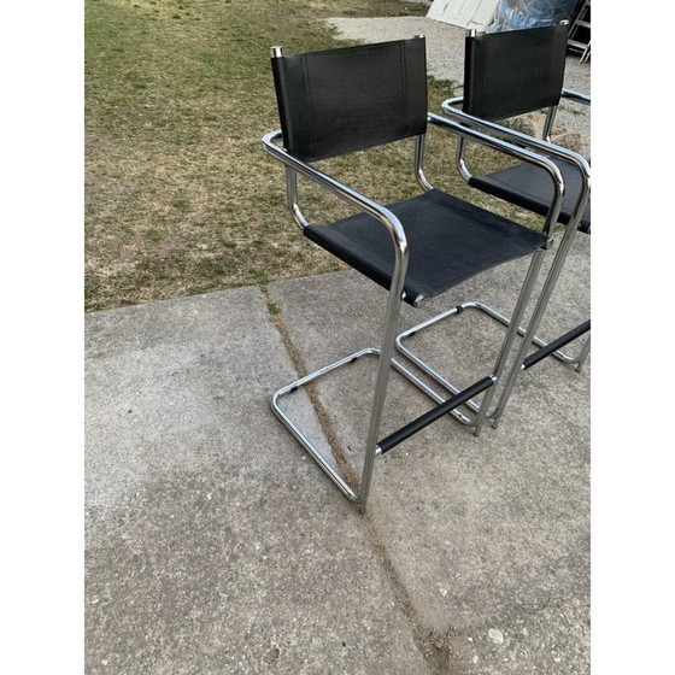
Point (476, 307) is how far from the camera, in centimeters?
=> 276.0 centimeters.
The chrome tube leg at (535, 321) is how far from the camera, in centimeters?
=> 200.4 centimeters.
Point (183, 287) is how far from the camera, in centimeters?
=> 270.5 centimeters.
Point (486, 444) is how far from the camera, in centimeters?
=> 222.7 centimeters.
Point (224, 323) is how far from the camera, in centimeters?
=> 254.4 centimeters.
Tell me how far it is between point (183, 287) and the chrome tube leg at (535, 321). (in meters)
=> 1.282 meters.
